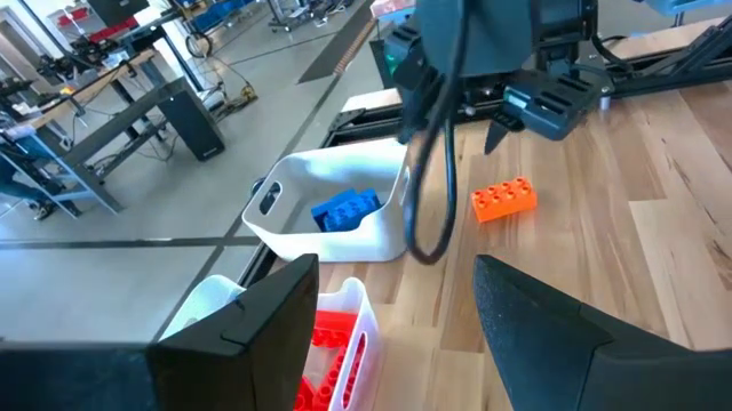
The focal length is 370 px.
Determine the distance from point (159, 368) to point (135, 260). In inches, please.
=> 104.1
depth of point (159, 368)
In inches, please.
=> 1.4
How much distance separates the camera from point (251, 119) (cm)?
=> 332.9
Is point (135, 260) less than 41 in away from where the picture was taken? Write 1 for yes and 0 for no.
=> 0
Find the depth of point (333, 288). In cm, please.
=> 41.7
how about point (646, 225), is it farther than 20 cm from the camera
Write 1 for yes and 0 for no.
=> 1
